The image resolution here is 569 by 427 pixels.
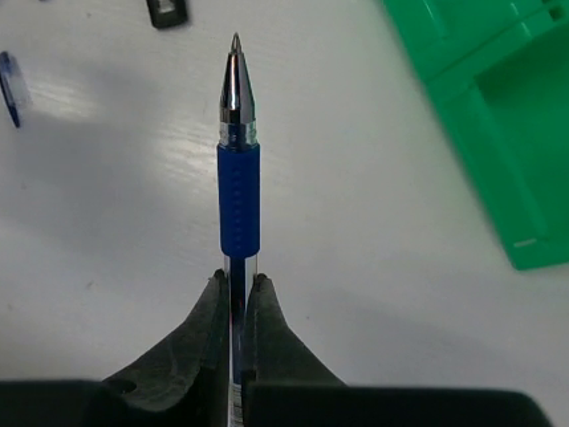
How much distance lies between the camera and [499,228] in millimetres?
301

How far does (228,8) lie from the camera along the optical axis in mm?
336

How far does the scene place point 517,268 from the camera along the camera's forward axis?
0.301 meters

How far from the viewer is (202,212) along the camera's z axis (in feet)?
1.101

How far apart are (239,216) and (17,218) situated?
0.270 m

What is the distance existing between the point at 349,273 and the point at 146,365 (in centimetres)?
25.5

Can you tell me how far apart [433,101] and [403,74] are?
3.7cm

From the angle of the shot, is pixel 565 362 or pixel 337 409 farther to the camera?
pixel 565 362

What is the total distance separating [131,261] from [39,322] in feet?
0.252

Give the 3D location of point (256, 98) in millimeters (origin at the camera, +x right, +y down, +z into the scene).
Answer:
(-18, -73, 335)

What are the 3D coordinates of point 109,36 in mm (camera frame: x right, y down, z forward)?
(-115, -117, 339)

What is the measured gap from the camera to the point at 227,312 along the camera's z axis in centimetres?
11.5

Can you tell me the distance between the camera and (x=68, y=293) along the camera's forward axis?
13.34 inches

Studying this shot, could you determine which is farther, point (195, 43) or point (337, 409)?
point (195, 43)

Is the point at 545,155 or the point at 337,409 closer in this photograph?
the point at 337,409

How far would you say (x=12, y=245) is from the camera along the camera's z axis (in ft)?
1.118

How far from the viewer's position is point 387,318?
0.330m

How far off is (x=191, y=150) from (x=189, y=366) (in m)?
0.265

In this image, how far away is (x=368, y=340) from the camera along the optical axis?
1.084 feet

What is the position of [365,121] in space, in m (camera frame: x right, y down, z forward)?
(0.051, -0.058, 0.332)

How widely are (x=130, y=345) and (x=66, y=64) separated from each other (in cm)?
19.1
